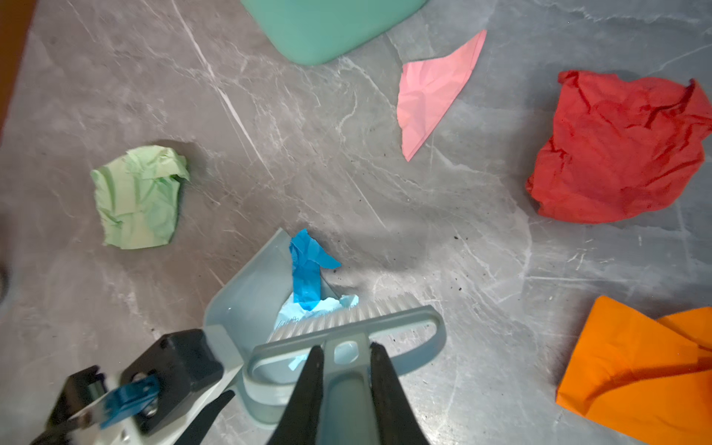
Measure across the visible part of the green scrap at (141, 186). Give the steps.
Physical size: about 10.6 cm
Opposite edges: (135, 148), (152, 246)
Size in the image = sqrt((152 - 135)^2 + (246 - 148)^2) = 99 px
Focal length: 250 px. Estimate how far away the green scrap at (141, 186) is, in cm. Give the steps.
Distance from the camera = focal length * physical size / size in the image = 250 * 10.6 / 99 = 26.8 cm
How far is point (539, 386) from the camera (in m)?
0.185
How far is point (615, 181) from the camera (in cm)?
17.6
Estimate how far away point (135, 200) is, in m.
0.285
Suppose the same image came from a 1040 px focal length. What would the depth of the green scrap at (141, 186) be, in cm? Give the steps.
Distance from the camera = focal length * physical size / size in the image = 1040 * 10.6 / 99 = 111.4 cm
